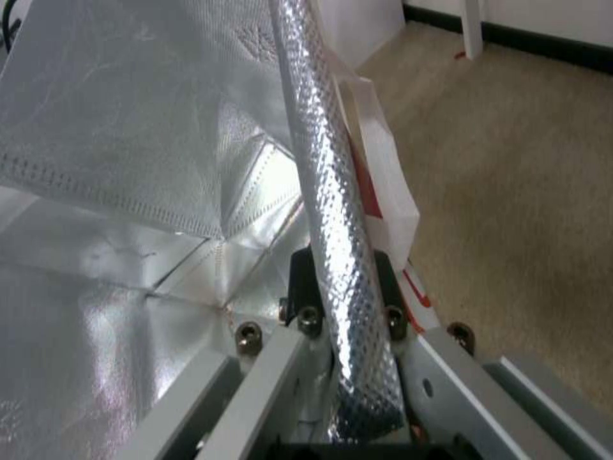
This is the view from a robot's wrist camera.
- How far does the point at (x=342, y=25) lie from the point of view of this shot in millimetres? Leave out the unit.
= 1292
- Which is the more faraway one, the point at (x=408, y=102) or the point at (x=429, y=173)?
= point at (x=408, y=102)
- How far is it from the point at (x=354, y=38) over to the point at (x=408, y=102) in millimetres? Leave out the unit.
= 408
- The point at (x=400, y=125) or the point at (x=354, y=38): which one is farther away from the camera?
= point at (x=354, y=38)
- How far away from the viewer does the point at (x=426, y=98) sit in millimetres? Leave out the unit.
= 1053
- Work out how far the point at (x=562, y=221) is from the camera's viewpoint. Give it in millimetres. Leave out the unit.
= 636
